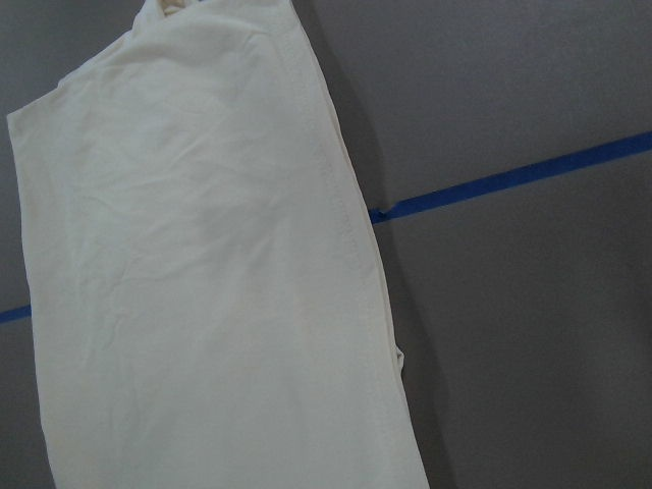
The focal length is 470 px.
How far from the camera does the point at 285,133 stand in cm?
32.7

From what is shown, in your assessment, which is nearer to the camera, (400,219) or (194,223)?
(400,219)

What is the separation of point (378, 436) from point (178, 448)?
155 mm

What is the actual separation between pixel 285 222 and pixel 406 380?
0.427ft

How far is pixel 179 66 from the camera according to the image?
14.39 inches

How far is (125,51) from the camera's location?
0.387 meters

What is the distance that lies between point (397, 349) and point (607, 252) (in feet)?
0.428

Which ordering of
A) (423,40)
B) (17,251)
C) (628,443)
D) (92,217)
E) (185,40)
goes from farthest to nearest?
(17,251) → (92,217) → (185,40) → (423,40) → (628,443)

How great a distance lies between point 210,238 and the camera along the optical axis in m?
0.346

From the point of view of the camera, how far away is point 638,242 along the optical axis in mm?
253

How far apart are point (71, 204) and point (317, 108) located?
9.15 inches

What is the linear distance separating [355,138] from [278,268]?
0.335ft

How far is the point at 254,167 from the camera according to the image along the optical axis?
1.100 feet

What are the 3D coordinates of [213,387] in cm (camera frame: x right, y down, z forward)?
(-8.2, 10.4, 33.8)

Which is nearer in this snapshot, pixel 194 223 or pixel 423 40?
pixel 423 40

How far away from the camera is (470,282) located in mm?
281

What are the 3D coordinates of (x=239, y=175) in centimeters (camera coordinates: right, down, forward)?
(-6.3, -4.8, 33.9)

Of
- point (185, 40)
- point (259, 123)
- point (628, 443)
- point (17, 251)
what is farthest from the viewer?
point (17, 251)

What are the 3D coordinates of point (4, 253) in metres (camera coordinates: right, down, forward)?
(-0.292, 0.009, 0.426)

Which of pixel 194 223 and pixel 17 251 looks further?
pixel 17 251

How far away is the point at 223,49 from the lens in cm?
35.2

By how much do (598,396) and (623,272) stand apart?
2.72 inches

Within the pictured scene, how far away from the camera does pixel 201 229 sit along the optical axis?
1.145 ft
